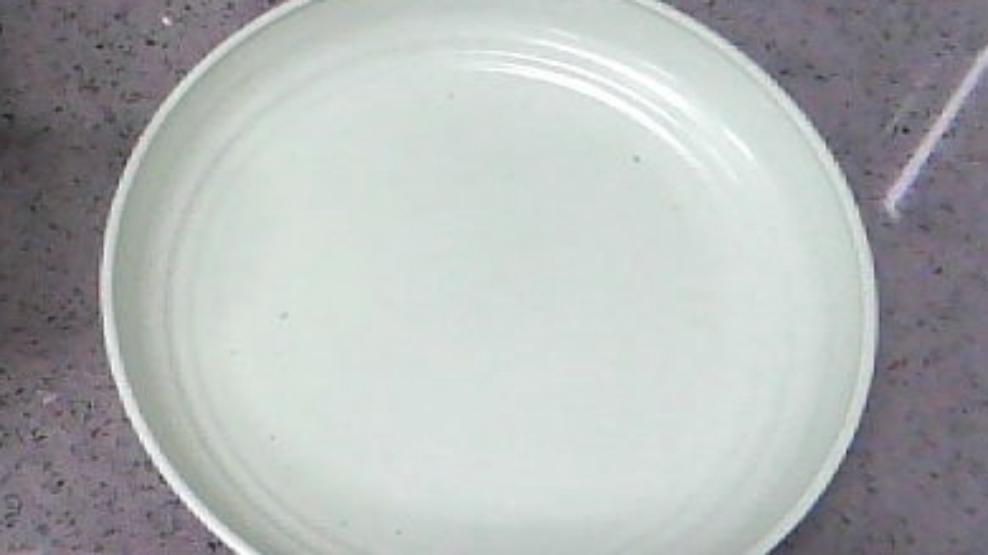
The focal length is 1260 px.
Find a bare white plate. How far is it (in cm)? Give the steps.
Location: (490, 277)
Edges: (129, 165), (852, 432)
Apparent span = sqrt((852 - 129)**2 + (432 - 165)**2) = 771 px
Real span ~ 19.3 cm
Depth = focal length * real span / apparent span = 1260 * 19.3 / 771 = 31.5 cm
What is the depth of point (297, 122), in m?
0.36
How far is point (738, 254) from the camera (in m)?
0.34
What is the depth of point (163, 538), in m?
0.32
